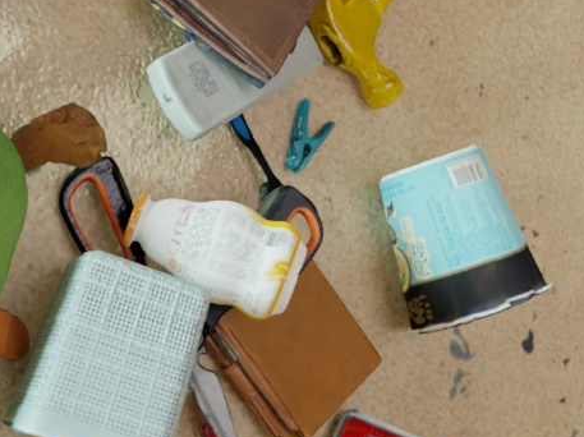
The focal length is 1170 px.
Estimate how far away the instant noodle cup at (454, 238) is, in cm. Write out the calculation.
Opposite edges: (429, 159), (485, 317)
Actual span ~ 12.5 cm
Span in pixels = sqrt((485 - 429)**2 + (317 - 159)**2) = 168 px
Distance from the camera = focal length * actual span / span in pixels = 1170 * 12.5 / 168 = 87.1 cm
